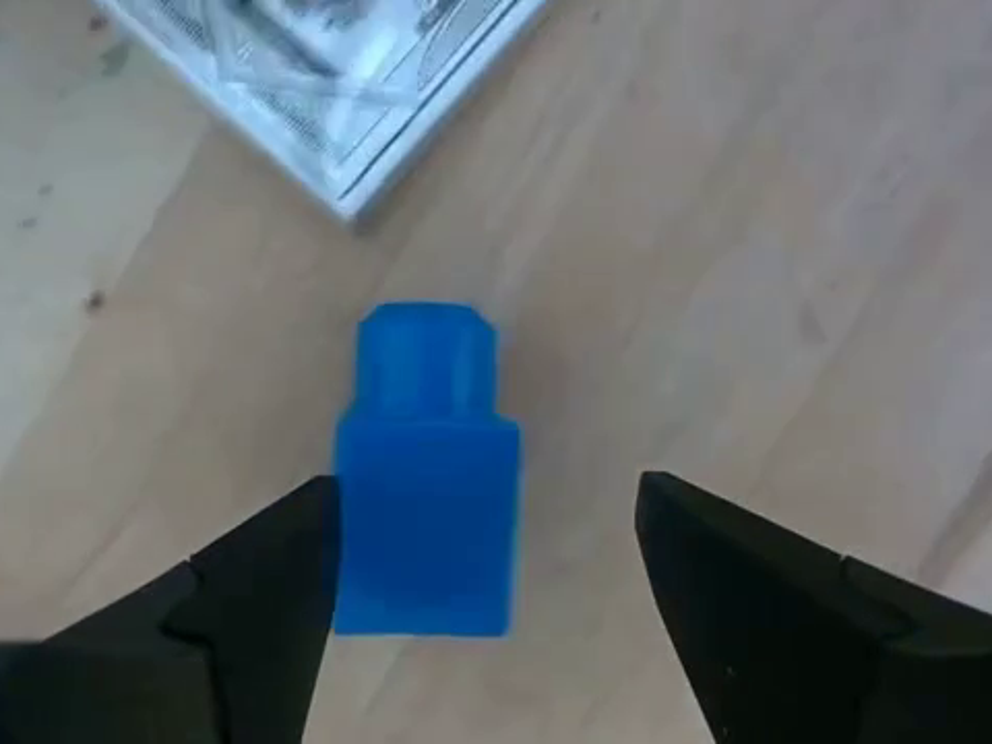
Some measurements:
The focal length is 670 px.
**Question:** If I drew a straight line from the blue brick at (426, 486) to the white printed packet at (335, 83), how long would it be? Report lengths in inches. Round it.
**Answer:** 3 inches.

**Question:** Does the blue brick at (426, 486) fit in 2 inches of space side to side? (yes/no)
**Answer:** Yes.

**Question:** From the image, estimate how long the blue brick at (426, 486) really is. Report lengths in inches. Round it.
**Answer:** 2 inches.

